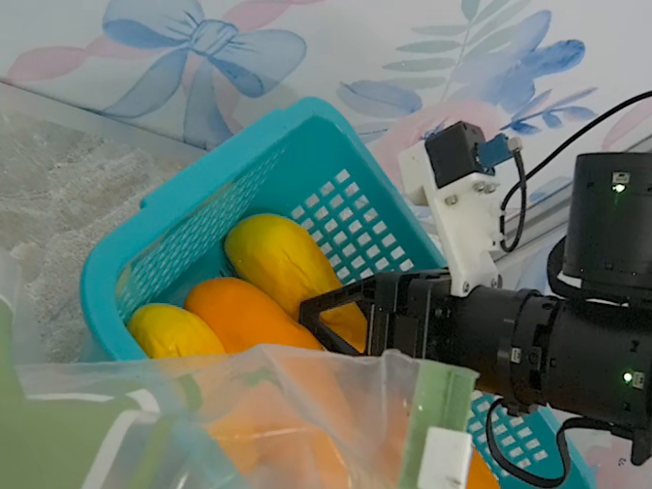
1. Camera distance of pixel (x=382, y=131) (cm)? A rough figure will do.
59
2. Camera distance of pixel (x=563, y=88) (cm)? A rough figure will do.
61
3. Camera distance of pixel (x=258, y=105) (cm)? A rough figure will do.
51
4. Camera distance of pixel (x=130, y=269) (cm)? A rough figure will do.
29
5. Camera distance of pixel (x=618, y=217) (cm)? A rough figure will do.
32
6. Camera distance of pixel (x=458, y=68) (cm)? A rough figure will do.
54
